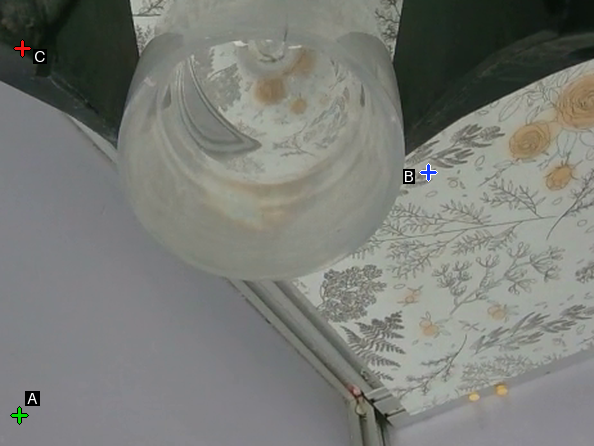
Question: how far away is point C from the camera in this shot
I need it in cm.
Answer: Roughly 6.9 centimeters from the viewpoint.

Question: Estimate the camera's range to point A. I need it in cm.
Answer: The camera is 23.3 centimeters from point A.

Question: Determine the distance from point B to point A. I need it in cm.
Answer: Close to 28.8 centimeters.

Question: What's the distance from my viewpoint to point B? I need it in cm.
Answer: It's 36.1 centimeters away.

